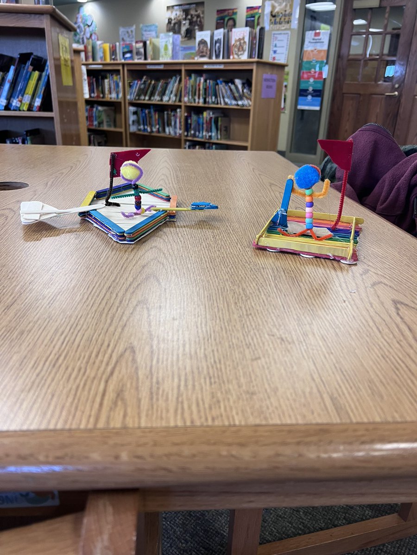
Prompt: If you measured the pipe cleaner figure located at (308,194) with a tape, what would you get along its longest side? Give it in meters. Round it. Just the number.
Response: 0.09

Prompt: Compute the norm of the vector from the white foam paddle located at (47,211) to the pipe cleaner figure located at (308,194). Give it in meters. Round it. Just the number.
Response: 0.37

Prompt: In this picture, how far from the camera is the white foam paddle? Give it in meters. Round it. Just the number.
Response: 0.81

